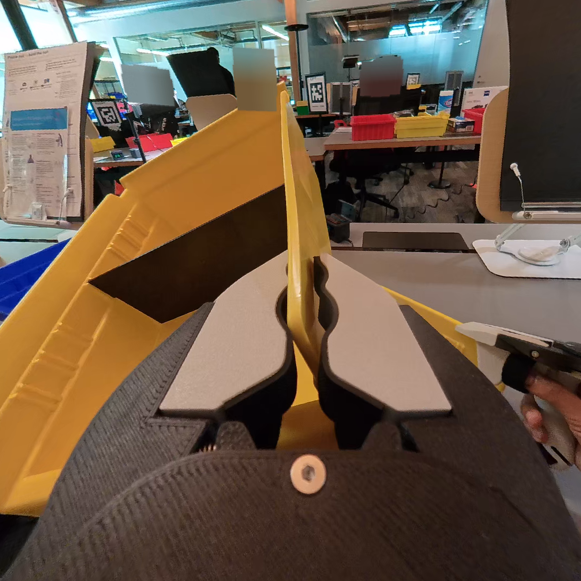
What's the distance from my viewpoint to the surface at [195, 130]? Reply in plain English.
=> The surface at [195, 130] is at a depth of 2.82 m.
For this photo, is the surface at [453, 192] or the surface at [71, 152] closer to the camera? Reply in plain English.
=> Weighing the surface at [453, 192] against the surface at [71, 152] for camera distance, the nearer is the surface at [71, 152].
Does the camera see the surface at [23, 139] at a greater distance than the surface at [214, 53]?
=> no
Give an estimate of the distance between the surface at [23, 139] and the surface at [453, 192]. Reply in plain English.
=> A string stretched from the surface at [23, 139] to the surface at [453, 192] would measure 3.38 m.
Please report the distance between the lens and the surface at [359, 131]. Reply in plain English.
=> In camera coordinates, the surface at [359, 131] has a depth of 1.71 m.
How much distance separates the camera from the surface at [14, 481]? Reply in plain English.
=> The distance between the camera and the surface at [14, 481] comes out to 0.18 m.
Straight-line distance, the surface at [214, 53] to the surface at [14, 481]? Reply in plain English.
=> The surface at [214, 53] and the surface at [14, 481] sit about 1.95 m from each other.
